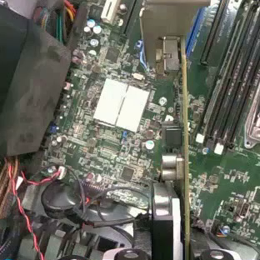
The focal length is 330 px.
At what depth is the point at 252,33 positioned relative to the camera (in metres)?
0.348

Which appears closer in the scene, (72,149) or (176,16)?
(176,16)

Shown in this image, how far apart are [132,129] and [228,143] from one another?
10.4 cm

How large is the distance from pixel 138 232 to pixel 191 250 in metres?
0.025

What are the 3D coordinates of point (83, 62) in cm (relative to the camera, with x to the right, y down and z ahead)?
(-5.0, -7.4, 36.0)

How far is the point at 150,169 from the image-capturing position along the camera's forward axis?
35.3cm

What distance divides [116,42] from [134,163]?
134 mm

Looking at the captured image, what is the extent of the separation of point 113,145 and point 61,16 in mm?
151

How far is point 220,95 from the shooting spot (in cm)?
35.0

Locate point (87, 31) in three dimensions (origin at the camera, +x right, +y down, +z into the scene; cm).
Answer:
(-4.5, -10.7, 36.0)

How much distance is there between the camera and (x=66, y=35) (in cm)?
36.2

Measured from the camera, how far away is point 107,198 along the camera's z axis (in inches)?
13.99

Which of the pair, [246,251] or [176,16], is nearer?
[176,16]

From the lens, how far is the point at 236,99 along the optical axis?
1.147ft

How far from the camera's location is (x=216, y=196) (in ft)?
1.142

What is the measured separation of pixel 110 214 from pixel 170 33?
0.255 meters

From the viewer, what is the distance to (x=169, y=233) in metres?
0.128

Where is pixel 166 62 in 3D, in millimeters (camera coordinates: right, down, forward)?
(16, -30, 144)

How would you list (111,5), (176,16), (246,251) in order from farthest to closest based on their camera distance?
(111,5) > (246,251) > (176,16)

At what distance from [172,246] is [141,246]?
0.047 ft

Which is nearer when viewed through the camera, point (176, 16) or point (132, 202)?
point (176, 16)

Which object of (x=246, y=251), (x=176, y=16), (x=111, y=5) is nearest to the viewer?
(x=176, y=16)

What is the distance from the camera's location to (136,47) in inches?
14.05
